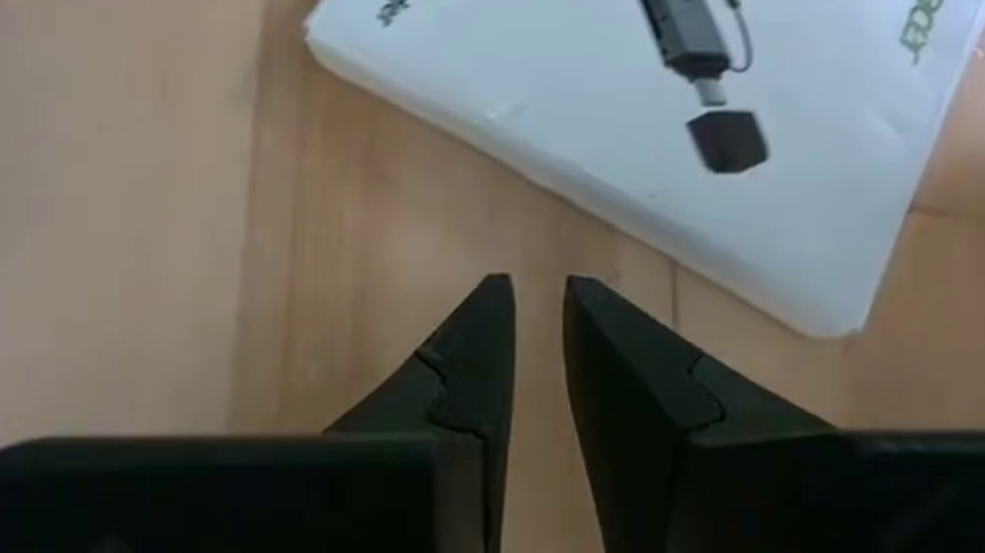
Where in the image can you see the white flat box?
(649,69)
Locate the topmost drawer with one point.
The camera can't see the topmost drawer from here.
